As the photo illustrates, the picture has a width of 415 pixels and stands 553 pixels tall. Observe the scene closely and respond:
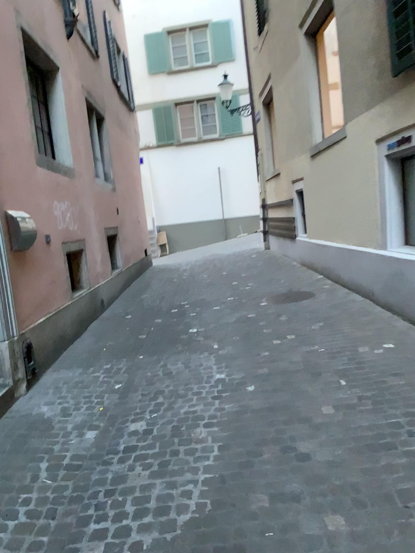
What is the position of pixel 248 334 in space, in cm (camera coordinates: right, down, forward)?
(44, 67, 477)

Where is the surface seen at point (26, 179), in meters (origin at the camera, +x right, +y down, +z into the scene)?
(-1.65, -0.84, 4.21)

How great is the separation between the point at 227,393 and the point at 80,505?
4.53 feet

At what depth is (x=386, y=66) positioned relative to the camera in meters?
4.25

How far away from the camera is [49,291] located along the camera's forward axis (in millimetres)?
4547

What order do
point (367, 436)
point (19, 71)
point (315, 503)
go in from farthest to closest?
point (19, 71) → point (367, 436) → point (315, 503)

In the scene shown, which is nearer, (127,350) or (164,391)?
(164,391)

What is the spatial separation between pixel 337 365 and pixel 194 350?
1.46 meters

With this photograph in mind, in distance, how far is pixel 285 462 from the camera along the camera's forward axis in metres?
2.44

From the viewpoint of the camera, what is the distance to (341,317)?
196 inches

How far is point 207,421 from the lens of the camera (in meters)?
3.00

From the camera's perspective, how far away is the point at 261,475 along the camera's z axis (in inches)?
92.9

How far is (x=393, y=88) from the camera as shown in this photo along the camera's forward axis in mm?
4285

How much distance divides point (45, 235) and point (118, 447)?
103 inches

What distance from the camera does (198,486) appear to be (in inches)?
92.0

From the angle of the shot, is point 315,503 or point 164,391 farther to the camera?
point 164,391

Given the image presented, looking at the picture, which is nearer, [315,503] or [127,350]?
[315,503]

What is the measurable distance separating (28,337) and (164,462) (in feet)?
5.99

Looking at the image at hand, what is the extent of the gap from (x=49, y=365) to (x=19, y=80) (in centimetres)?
270

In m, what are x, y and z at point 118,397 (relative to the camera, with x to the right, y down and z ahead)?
(-0.68, 0.98, 3.55)

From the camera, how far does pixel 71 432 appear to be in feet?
9.92

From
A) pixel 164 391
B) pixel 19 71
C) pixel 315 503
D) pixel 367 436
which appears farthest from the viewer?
pixel 19 71

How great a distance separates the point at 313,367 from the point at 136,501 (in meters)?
1.86
